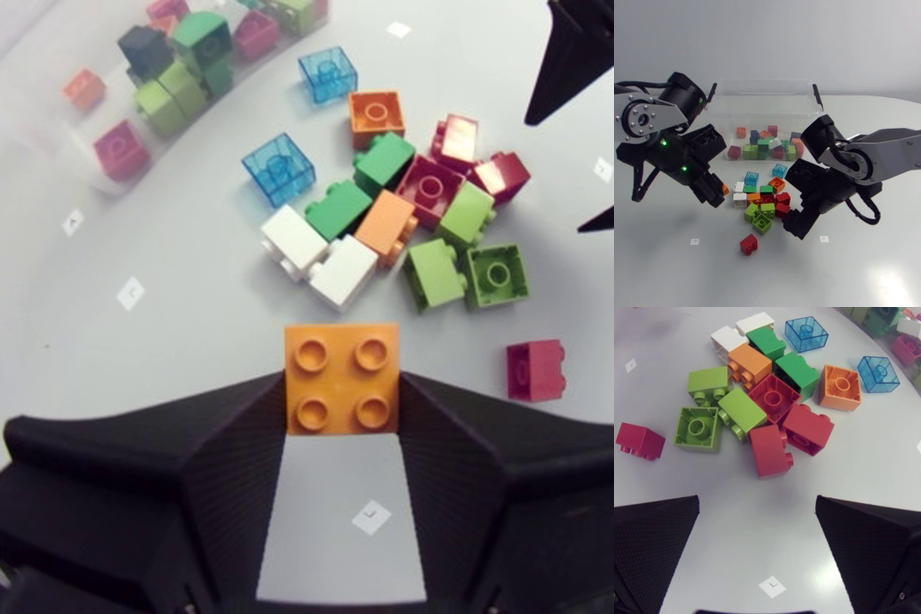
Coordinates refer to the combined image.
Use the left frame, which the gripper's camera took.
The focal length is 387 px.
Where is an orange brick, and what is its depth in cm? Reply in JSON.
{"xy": [343, 379], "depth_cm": 10.5}
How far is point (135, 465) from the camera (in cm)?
3.7
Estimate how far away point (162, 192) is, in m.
0.236
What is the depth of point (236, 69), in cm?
23.7
